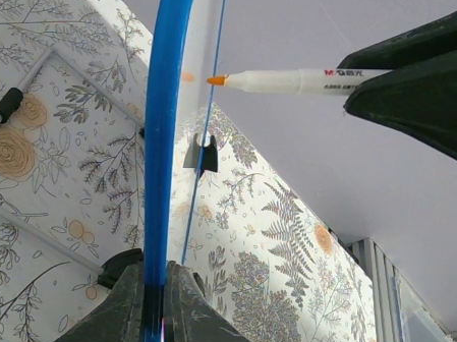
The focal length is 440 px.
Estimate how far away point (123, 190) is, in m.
0.324
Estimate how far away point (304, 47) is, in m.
0.497
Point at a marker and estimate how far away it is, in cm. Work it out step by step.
Pixel: (324, 81)
Edge pixels: (208, 78), (362, 82)
Span in pixels = sqrt((362 - 208)^2 + (82 - 78)^2) = 154 px
Real span: about 6.0 cm
Distance from the camera = focal length * real span / span in pixels = 440 * 6.0 / 154 = 17.1 cm
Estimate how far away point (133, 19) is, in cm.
42.6
